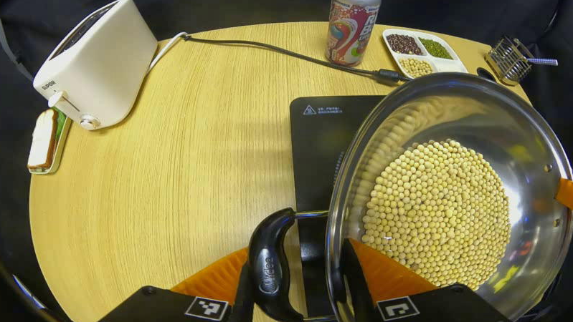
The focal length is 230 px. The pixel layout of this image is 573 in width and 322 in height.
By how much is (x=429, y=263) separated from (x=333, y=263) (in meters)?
0.103

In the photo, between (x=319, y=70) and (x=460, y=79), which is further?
(x=319, y=70)

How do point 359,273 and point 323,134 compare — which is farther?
point 323,134

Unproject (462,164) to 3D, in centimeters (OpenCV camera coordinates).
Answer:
(16.2, 0.6, 16.7)

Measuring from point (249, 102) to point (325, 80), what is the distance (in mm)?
107

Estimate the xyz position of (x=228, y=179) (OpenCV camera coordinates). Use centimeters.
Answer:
(-6.2, 2.3, 23.7)

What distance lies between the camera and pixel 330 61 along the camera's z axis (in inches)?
11.56

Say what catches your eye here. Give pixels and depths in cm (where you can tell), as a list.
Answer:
- black cable (283,52)
- metal bottle (353,15): 20.0 cm
- small dish (54,136)
- wire basket (508,59)
- round wooden table (175,175): 24.2 cm
- white toaster (96,61)

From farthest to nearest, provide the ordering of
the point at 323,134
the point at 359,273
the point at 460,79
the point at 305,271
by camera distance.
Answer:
the point at 323,134 > the point at 305,271 > the point at 460,79 > the point at 359,273

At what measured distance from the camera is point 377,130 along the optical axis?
0.407ft

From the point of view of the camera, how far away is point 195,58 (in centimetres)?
31.6

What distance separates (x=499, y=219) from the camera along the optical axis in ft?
0.456

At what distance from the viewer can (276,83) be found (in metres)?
0.284

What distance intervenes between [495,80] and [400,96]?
385mm

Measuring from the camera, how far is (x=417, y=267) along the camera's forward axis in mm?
140

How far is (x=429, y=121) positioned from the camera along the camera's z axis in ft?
0.514

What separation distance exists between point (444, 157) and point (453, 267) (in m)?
0.113

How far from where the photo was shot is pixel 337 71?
29.0 cm
